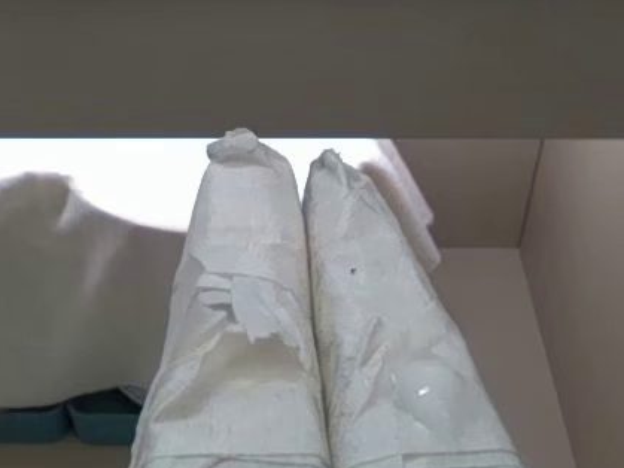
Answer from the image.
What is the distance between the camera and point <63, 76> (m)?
0.48m.
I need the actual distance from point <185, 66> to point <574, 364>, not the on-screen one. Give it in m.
0.50m.
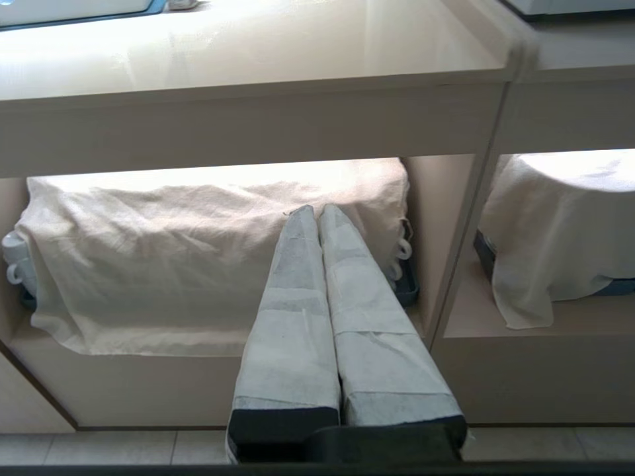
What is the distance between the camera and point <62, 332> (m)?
0.80m.
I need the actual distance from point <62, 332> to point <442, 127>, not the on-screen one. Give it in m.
0.77m.
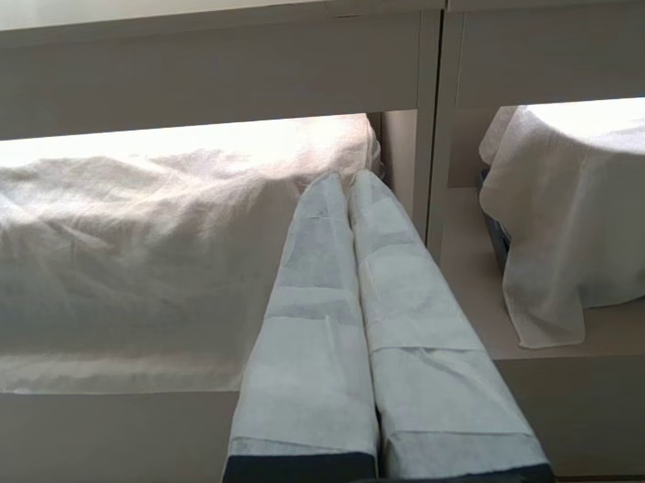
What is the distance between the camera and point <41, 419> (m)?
0.88m.
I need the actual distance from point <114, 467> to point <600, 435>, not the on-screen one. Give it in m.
0.79m.
